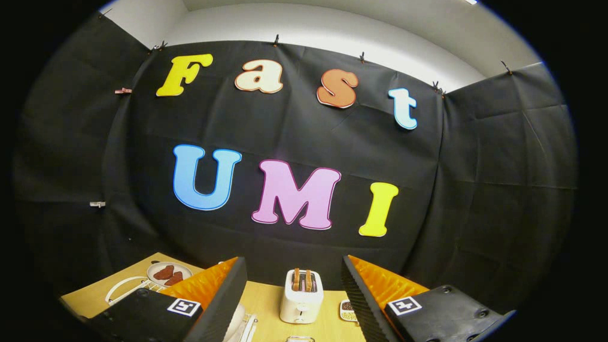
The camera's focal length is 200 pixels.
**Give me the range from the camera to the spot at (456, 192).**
That's 771 millimeters.

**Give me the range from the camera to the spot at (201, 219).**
That's 747 millimeters.

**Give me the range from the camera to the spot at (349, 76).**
That's 872 millimeters.

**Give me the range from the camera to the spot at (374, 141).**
That's 863 millimeters.

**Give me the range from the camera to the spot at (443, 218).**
That's 792 millimeters.

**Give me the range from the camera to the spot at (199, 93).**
That's 778 millimeters.

